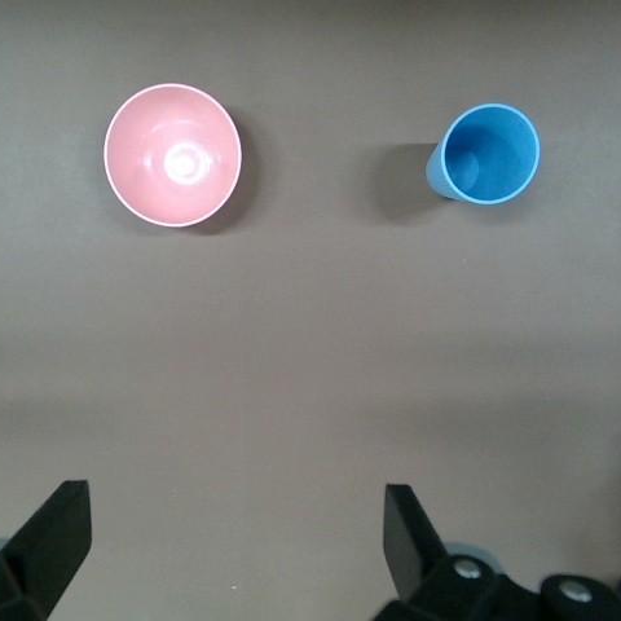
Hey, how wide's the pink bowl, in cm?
13.4 cm
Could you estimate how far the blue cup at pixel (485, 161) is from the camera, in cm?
50.5 cm
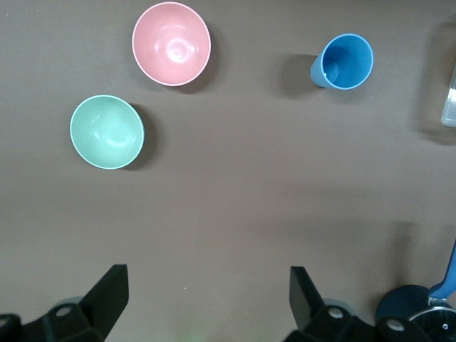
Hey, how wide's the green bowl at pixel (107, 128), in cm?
13.5 cm
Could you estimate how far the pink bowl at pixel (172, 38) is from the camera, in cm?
50.7 cm
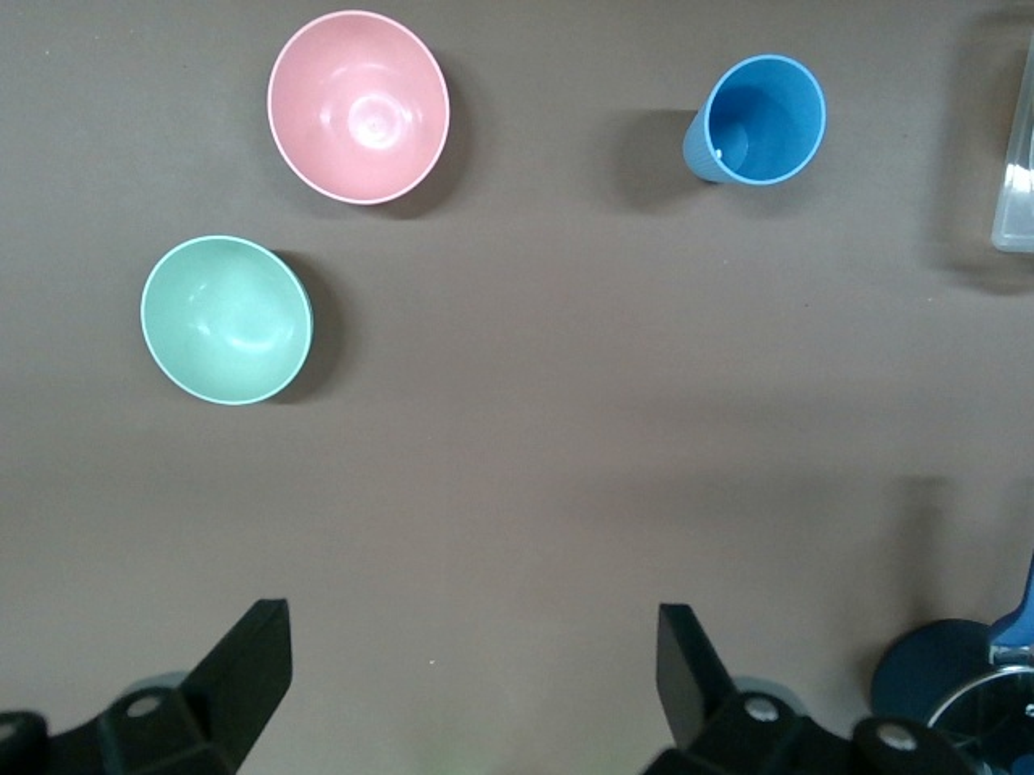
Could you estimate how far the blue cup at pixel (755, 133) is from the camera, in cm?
50.6 cm
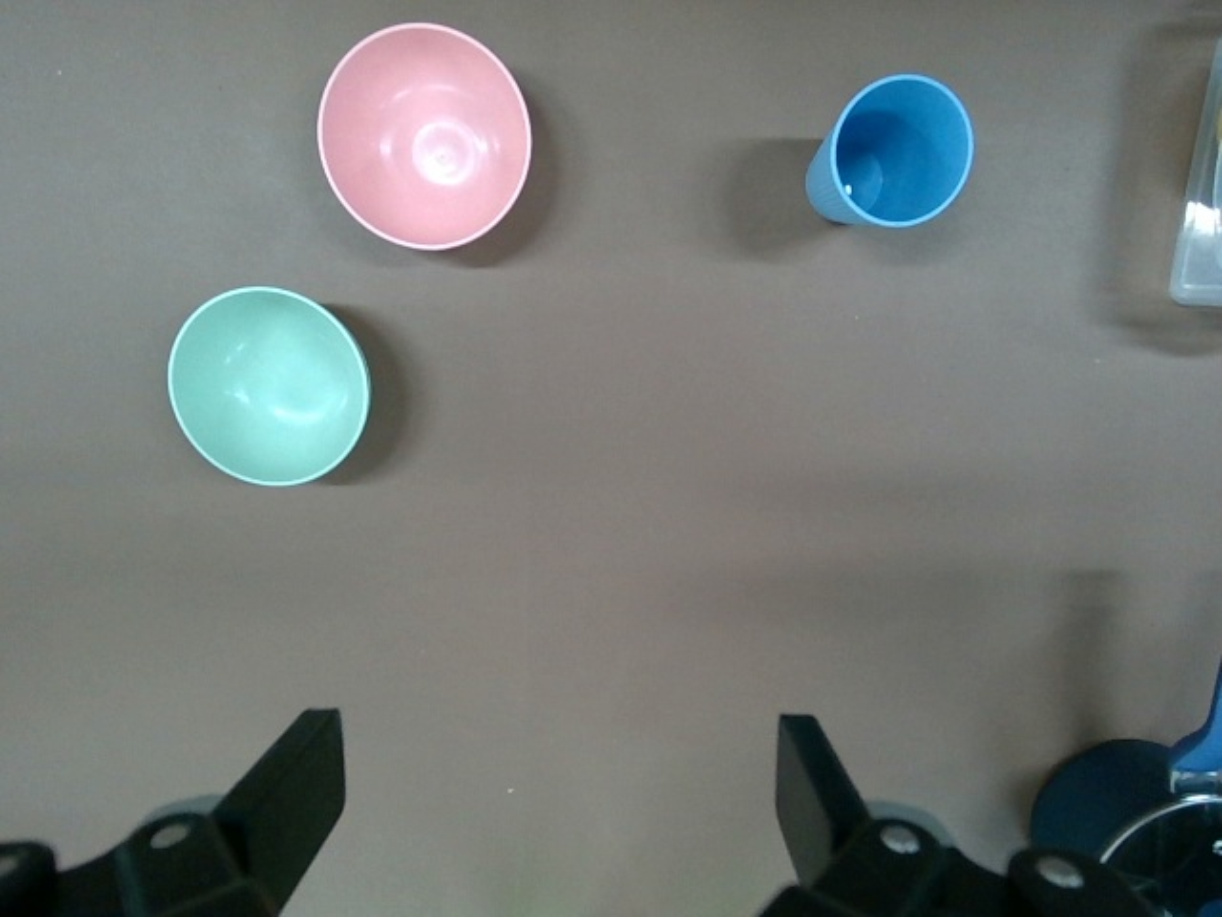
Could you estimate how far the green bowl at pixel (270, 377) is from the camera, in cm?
53.8 cm
